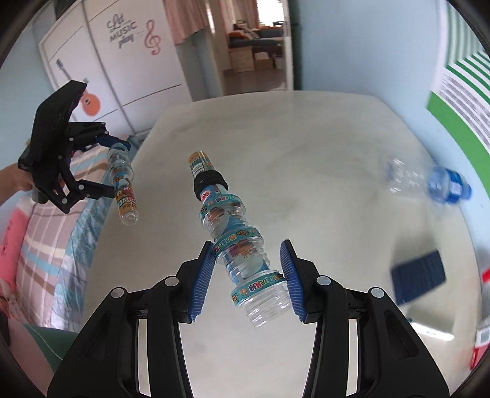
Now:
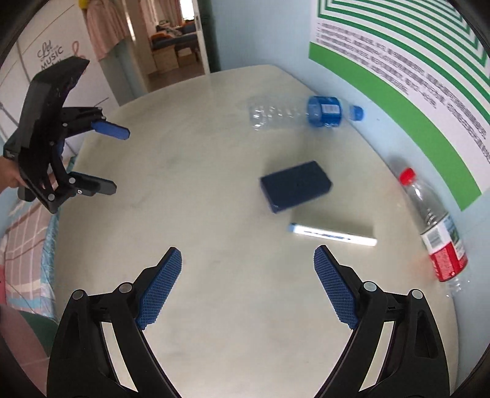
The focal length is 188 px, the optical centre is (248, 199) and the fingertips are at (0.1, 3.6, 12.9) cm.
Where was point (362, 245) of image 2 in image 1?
[442, 340]
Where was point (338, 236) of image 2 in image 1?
[428, 331]
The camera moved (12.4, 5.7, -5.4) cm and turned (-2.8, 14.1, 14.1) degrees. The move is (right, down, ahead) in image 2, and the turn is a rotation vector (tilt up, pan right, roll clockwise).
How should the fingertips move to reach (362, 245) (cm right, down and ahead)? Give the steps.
Same point in image 1: (442, 340)
Lens distortion: too large to triangulate
Estimated depth ≈ 20.4 cm
Right of the camera ≈ 14.8 cm
Down from the camera ≈ 6.0 cm
From the fingertips = (right, down, depth) - fingertips = (14.8, 6.0, 20.4) - (0.1, 3.6, 12.9) = (14.7, 2.4, 7.5) cm
Is that point where the fingertips would close? no
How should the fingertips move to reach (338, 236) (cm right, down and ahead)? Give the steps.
Same point in image 1: (428, 331)
Lens distortion: too large to triangulate
Estimated depth ≈ 20.9 cm
Right of the camera ≈ 11.1 cm
Down from the camera ≈ 4.6 cm
From the fingertips = (right, down, depth) - fingertips = (11.1, 4.6, 20.9) - (0.1, 3.6, 12.9) = (11.0, 1.0, 8.0) cm
Is that point where the fingertips would close? no
